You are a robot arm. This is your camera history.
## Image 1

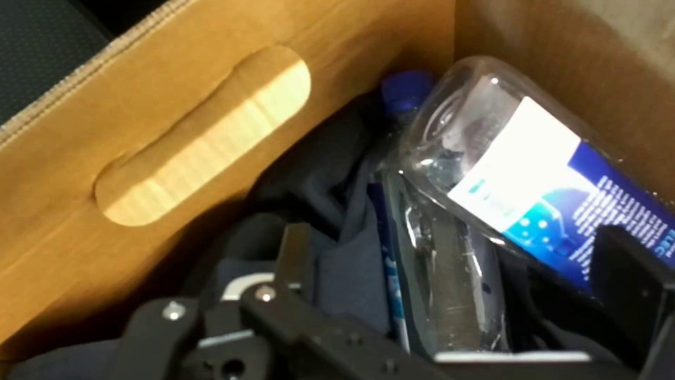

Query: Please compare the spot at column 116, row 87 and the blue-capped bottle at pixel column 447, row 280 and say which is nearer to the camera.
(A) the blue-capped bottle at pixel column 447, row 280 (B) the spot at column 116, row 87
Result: (B) the spot at column 116, row 87
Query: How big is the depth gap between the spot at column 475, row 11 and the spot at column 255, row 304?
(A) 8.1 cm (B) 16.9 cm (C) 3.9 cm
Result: (B) 16.9 cm
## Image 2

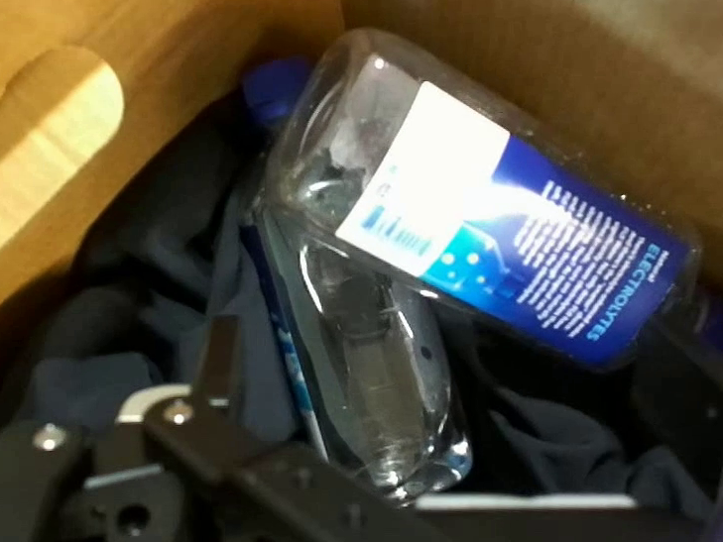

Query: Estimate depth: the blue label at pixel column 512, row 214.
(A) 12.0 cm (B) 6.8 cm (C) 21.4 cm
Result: (C) 21.4 cm
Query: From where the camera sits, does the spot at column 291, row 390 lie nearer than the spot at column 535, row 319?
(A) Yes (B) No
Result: (B) No
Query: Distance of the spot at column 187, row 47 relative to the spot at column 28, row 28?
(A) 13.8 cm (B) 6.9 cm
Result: (B) 6.9 cm
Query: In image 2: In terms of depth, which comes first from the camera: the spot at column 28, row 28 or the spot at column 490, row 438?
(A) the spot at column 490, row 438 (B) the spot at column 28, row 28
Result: (B) the spot at column 28, row 28
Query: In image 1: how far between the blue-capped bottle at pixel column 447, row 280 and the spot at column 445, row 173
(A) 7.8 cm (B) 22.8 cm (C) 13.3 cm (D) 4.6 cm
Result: (A) 7.8 cm
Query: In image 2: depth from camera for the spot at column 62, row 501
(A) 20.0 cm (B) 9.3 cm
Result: (B) 9.3 cm
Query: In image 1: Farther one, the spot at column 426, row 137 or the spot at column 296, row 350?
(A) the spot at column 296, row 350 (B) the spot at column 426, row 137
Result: (B) the spot at column 426, row 137
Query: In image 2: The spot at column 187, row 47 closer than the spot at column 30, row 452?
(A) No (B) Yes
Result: (A) No
